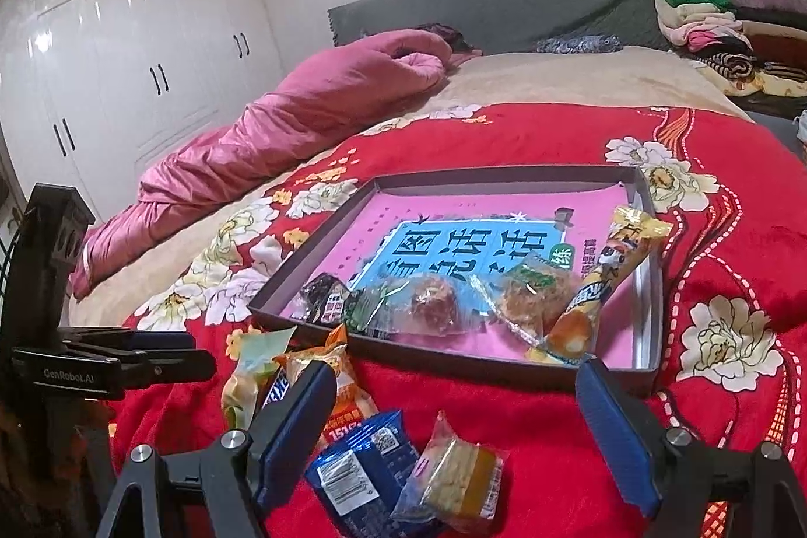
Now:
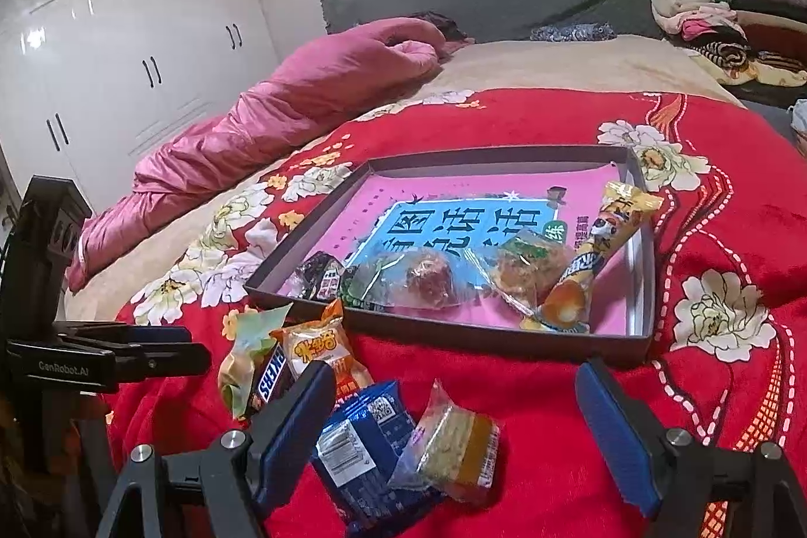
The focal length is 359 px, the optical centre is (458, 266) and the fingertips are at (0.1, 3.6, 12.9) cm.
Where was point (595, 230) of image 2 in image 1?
[603, 259]
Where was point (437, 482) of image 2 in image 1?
[440, 514]
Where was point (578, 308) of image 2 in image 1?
[585, 338]
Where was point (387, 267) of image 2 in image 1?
[392, 293]
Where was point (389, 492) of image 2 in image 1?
[392, 521]
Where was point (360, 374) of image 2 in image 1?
[364, 402]
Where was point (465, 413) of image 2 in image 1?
[468, 446]
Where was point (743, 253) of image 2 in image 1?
[751, 278]
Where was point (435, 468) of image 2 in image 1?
[438, 501]
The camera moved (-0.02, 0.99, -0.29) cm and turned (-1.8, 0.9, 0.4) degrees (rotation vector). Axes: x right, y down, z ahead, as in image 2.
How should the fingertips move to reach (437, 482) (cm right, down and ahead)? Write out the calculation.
Match in image 1: (440, 514)
Lens distortion: too large to triangulate
Depth ≈ 12.8 cm
Right of the camera ≈ -0.9 cm
Down from the camera ≈ 8.9 cm
Offset = (right, down, depth) - fingertips = (-0.9, 8.9, 12.8) - (0.1, 3.6, 12.9) = (-1.0, 5.3, -0.1) cm
If I closed now, would that point be between the fingertips? no
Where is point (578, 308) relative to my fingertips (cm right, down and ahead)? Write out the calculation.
Match in image 1: (585, 338)
Lens distortion: too large to triangulate
Depth ≈ 18.4 cm
Right of the camera ≈ 6.4 cm
Down from the camera ≈ 2.2 cm
Offset = (right, down, depth) - fingertips = (6.4, 2.2, 18.4) - (0.1, 3.6, 12.9) = (6.3, -1.4, 5.5) cm
If I closed now, would that point be between the fingertips? no
